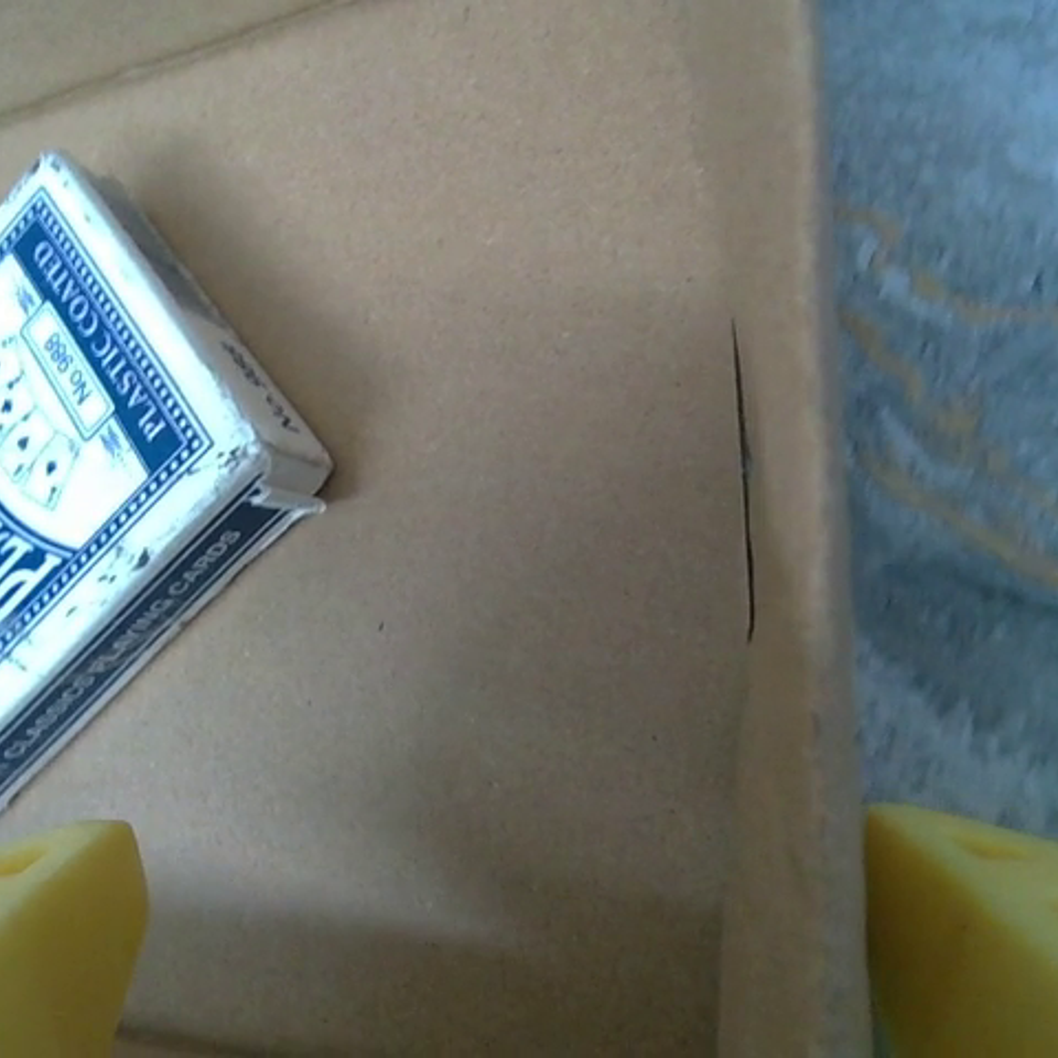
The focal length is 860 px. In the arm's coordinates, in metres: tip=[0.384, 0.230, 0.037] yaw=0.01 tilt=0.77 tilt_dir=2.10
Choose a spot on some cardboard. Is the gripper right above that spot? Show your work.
Cardboard: at (516, 805)
Spot straight below the gripper: (560, 831)
Offset right in the image ≈ -0.006 m
Offset up in the image ≈ 0.003 m
Image right, in the arm's axes = (cos(yaw), sin(yaw)) = (cos(0.01), sin(0.01)) = (1.000, 0.010)
Image up, in the arm's axes = (-sin(yaw), cos(yaw)) = (-0.010, 1.000)
Move = offset right × image right + offset up × image up = -0.006 × (1.000, 0.010) + 0.003 × (-0.010, 1.000) = (-0.006, 0.003) m
Target = tip + move = (0.384, 0.230) + (-0.006, 0.003) = (0.378, 0.233) m
Length of the move = √((-0.006)² + 0.003²) = 0.007 m
Lined up (within 0.02 m)? 0.007 < 0.02, so yes
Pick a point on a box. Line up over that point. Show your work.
Box: at (62, 457)
Spot straight below the gripper: (560, 831)
Offset right in the image ≈ -0.061 m
Offset up in the image ≈ 0.052 m
Image right, in the arm's axes = (cos(yaw), sin(yaw)) = (cos(0.01), sin(0.01)) = (1.000, 0.010)
Image up, in the arm's axes = (-sin(yaw), cos(yaw)) = (-0.010, 1.000)
Move = offset right × image right + offset up × image up = -0.061 × (1.000, 0.010) + 0.052 × (-0.010, 1.000) = (-0.062, 0.051) m
Target = tip + move = (0.384, 0.230) + (-0.062, 0.051) = (0.322, 0.281) m
Length of the move = √((-0.062)² + 0.051²) = 0.080 m
Lined up before moving (within 0.02 m)? 0.080 ≥ 0.02, so no
